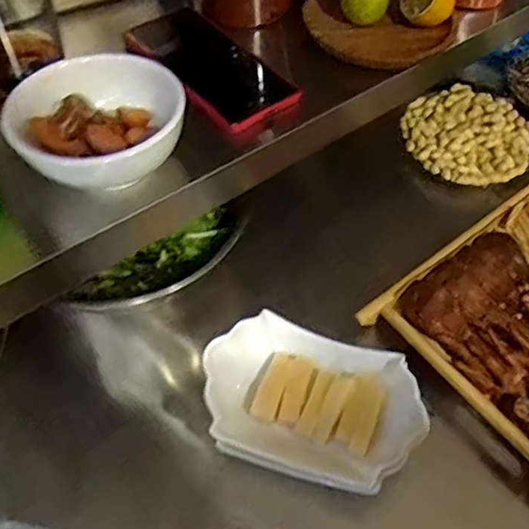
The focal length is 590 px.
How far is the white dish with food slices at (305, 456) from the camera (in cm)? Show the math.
Edges: (202, 355), (429, 431)
Actual span ≈ 20.6 cm
Span in pixels = sqrt((429 - 202)^2 + (431 - 355)^2) = 239 px
Distance from the camera = focal length * actual span / span in pixels = 590 * 20.6 / 239 = 50.9 cm
